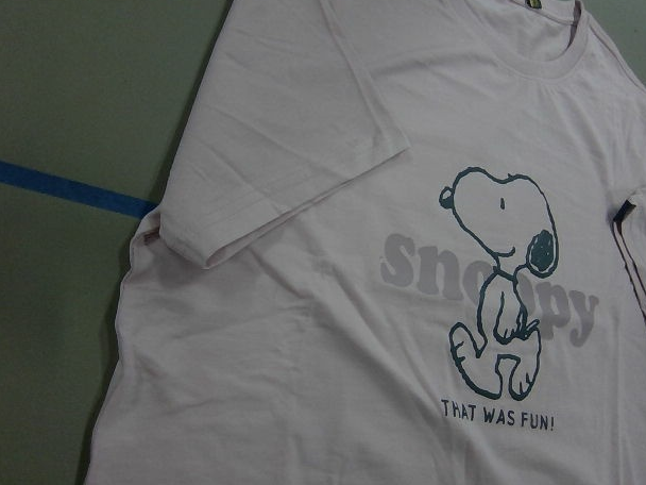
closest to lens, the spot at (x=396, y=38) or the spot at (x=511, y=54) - the spot at (x=396, y=38)
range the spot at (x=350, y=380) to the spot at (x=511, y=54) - 11.8 inches
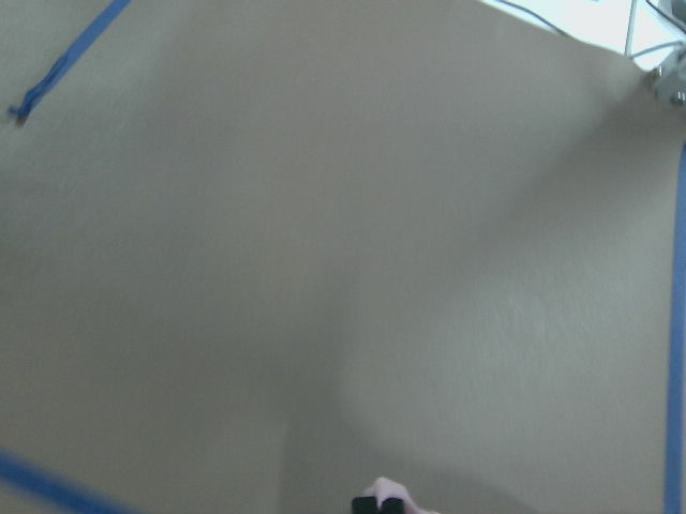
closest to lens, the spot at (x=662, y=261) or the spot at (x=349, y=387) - the spot at (x=349, y=387)
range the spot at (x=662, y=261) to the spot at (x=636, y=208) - 1.5 inches
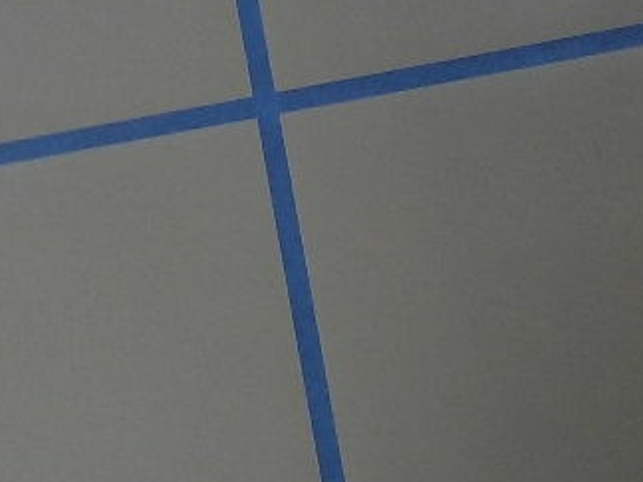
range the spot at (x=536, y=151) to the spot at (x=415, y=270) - 2.9 inches
